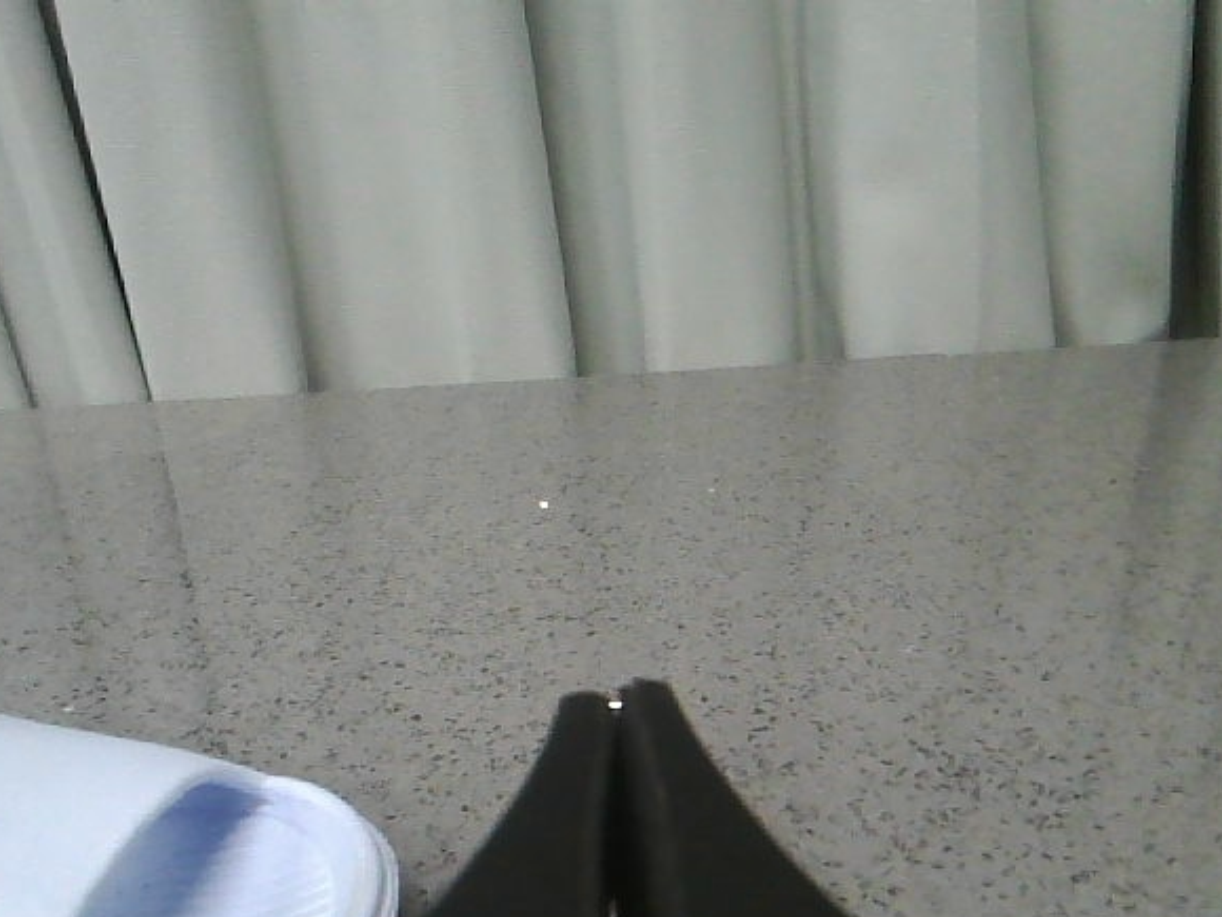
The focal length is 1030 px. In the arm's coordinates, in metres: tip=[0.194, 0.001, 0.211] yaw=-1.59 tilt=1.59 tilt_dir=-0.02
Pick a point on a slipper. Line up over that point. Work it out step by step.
Slipper: pixel (116, 873)
Spot straight below the gripper: below the picture
Offset right in the picture ~ -0.098 m
Offset up in the picture ~ 0.059 m
Picture right, in the arm's axes = (cos(yaw), sin(yaw)) = (cos(-1.59), sin(-1.59)) = (-0.019, -1.000)
Picture up, in the arm's axes = (-sin(yaw), cos(yaw)) = (1.000, -0.019)
Move = offset right * picture right + offset up * picture up = -0.098 * (-0.019, -1.000) + 0.059 * (1.000, -0.019) = (0.061, 0.097) m
Target = tip + move = (0.194, 0.001) + (0.061, 0.097) = (0.255, 0.098) m
Distance to move = sqrt(0.061**2 + 0.097**2) = 0.115 m
Lined up already (within 0.02 m)? 0.115 >= 0.02, so no
